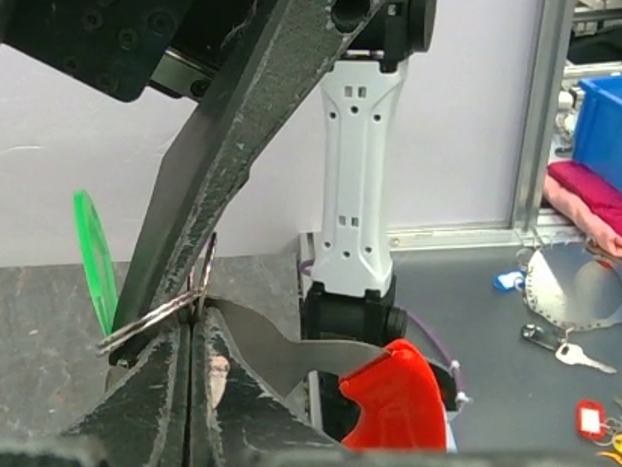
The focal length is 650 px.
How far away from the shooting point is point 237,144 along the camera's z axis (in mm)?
126

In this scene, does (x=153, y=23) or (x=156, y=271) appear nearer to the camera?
(x=156, y=271)

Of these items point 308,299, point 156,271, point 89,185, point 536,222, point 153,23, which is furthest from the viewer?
point 536,222

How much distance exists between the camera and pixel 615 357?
28.34 inches

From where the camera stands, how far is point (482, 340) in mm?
742

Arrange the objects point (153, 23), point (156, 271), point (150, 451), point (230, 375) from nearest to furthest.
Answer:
point (150, 451) < point (230, 375) < point (156, 271) < point (153, 23)

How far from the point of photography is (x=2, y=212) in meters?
0.885

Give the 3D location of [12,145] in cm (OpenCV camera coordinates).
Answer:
(-40.4, -12.0, 83.4)

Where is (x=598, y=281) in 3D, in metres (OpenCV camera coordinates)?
(0.329, 0.057, 0.826)

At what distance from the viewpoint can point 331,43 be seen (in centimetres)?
13.1

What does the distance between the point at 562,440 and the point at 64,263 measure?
2.199 ft

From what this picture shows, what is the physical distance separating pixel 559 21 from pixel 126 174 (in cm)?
55.4

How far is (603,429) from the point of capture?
634mm

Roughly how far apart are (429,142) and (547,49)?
0.166 m

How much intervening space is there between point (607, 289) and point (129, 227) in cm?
60.9

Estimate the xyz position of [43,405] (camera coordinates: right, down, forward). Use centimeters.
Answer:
(-28.5, 18.4, 65.6)

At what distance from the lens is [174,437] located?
0.079m

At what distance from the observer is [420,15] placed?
0.480 m

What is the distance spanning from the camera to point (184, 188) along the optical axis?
129mm

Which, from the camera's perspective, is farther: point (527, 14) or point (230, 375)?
point (527, 14)

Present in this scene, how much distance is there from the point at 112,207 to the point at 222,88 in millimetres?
798

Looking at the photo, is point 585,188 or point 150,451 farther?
point 585,188

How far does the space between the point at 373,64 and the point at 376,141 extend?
0.058 meters
